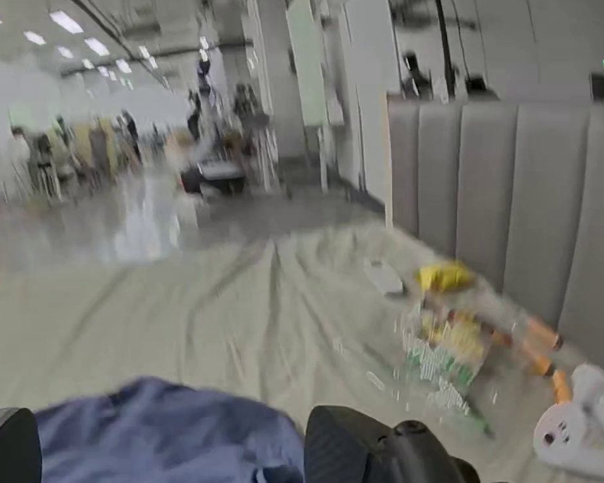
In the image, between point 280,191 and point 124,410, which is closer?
point 124,410

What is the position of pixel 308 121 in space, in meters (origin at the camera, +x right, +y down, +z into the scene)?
(0.124, -1.376, 4.210)

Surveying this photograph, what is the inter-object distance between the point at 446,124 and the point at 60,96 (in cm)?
765.3

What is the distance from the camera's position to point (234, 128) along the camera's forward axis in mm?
4030

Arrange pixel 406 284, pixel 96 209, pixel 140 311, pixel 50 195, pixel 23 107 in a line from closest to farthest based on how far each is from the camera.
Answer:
1. pixel 140 311
2. pixel 406 284
3. pixel 96 209
4. pixel 50 195
5. pixel 23 107

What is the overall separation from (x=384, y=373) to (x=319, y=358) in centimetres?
10.2

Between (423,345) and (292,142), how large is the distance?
5.450m

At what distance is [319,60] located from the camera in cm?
363.4

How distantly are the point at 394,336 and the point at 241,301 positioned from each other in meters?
0.305

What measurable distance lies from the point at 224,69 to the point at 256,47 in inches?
64.22

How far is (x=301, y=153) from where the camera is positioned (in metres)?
5.815

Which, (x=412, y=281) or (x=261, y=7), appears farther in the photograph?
(x=261, y=7)

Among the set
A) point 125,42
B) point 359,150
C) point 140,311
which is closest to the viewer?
point 140,311

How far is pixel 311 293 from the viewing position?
29.40 inches

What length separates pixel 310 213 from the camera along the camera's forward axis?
3.258 meters

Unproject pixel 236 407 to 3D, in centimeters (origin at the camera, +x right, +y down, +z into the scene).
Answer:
(-6.8, 19.5, 40.5)

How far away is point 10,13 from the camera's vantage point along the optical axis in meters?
4.862

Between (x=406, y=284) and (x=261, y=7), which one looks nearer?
(x=406, y=284)

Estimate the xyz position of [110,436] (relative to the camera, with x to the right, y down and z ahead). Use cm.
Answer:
(-21.2, 23.7, 35.6)

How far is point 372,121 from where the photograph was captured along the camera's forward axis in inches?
122.54

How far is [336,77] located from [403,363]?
12.624ft

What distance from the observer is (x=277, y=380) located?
19.75 inches

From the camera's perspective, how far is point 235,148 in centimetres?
468.8
